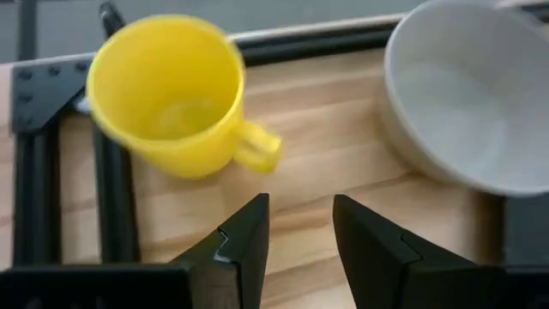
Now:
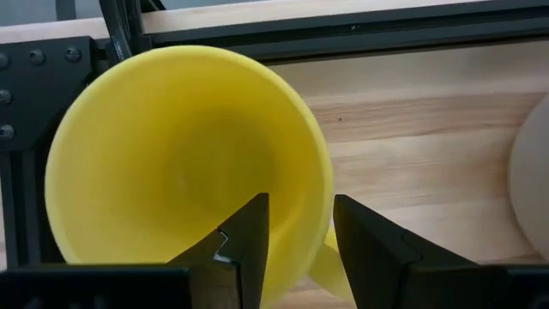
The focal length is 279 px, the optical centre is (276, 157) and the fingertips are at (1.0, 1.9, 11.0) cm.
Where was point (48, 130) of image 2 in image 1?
[56, 118]
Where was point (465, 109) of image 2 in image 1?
[346, 88]
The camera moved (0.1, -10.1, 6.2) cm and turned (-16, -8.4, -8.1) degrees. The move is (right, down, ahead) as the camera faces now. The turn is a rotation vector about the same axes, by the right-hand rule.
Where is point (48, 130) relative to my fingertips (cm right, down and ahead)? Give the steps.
Match in image 1: (56, 118)
Lens distortion: small
With the camera's turn undone = (56, 118) rotated by (16, 8.4, 8.1) degrees = (112, 13)
Shift in y = 13 - 130 = -117 px
Pixels from centre = 13 - 157 = -144 px
Depth = (focal length * move down - pixels from centre * move ahead) / shift = (279 * (-10.1) - (-144) * 6.2) / (-117) = (-2817.9 - (-892.8)) / (-117) = -1925.1 / (-117) = 16.5 cm
Right of the camera ≈ -13.7 cm
Down from the camera ≈ -1.6 cm
Offset = (right, down, depth) - fingertips = (-13.7, -1.6, 16.5) - (1.0, 1.9, 11.0) = (-14.7, -3.5, 5.5) cm
Between the fingers? no
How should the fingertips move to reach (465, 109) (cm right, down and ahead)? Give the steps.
Match in image 1: (346, 88)
Lens distortion: small
With the camera's turn undone = (346, 88) rotated by (16, 8.4, 8.1) degrees = (420, 6)
Shift in y = 6 - 109 = -103 px
Pixels from centre = 6 - 157 = -151 px
Depth = (focal length * move down - pixels from centre * move ahead) / shift = (279 * (-10.1) - (-151) * 6.2) / (-103) = (-2817.9 - (-936.2)) / (-103) = -1881.7 / (-103) = 18.3 cm
Right of the camera = (x - centre x) * depth / focal length = (465 - 276) * 18.3 / 279 = 12.4 cm
Down from the camera = (y - centre y) * depth / focal length = (109 - 157) * 18.3 / 279 = -3.1 cm
Offset = (right, down, depth) - fingertips = (12.4, -3.1, 18.3) - (1.0, 1.9, 11.0) = (11.4, -5.0, 7.3) cm
Between the fingers? no
